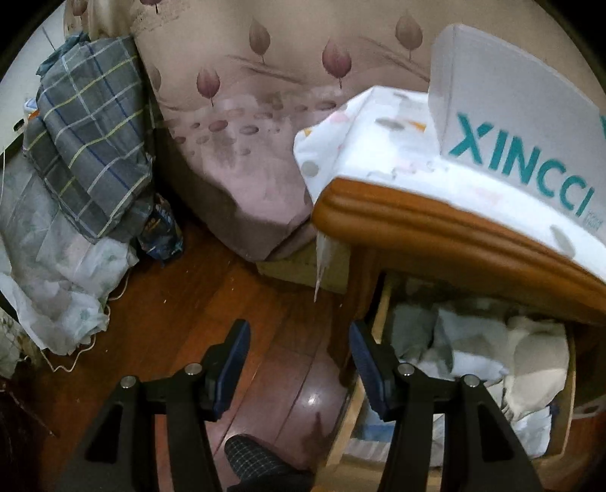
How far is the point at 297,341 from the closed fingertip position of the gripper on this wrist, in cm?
46.5

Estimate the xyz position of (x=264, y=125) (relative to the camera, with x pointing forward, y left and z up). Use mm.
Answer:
(448, 77, 297)

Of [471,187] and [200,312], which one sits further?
[200,312]

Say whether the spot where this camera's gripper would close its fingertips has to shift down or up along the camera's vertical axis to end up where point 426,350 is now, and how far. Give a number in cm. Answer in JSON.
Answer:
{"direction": "down", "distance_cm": 7.1}

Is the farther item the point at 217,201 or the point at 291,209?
the point at 217,201

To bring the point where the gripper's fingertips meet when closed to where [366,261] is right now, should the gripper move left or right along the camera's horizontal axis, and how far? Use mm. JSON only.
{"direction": "right", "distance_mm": 58}

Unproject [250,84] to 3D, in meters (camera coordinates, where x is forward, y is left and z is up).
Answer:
(0.381, 0.104, 0.370)

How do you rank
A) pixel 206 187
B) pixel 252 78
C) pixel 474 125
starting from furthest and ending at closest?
1. pixel 206 187
2. pixel 252 78
3. pixel 474 125

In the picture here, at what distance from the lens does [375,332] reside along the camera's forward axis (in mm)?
227

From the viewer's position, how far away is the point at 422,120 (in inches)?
8.29

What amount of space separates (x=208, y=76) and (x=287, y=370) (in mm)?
714

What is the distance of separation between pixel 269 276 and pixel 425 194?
0.599 meters

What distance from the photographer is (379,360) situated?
0.083m

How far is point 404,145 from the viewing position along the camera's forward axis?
16.2 centimetres

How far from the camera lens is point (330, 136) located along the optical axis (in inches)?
14.97

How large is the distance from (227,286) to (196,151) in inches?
15.97

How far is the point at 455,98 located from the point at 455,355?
8.97 inches

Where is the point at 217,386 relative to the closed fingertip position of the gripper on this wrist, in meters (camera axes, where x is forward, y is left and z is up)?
(-0.061, 0.028, -0.009)

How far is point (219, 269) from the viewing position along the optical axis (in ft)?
2.420

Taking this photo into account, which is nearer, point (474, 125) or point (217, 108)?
point (474, 125)

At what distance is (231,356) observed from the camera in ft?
0.283

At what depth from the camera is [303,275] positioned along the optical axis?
24.19 inches

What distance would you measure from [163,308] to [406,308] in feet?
2.317

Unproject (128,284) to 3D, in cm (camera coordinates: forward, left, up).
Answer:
(74.0, 67.9, -9.5)

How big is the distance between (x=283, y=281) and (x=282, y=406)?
0.352 meters

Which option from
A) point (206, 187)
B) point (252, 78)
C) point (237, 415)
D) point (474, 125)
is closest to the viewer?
point (474, 125)

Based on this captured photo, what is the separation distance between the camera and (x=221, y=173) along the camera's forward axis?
0.507 m
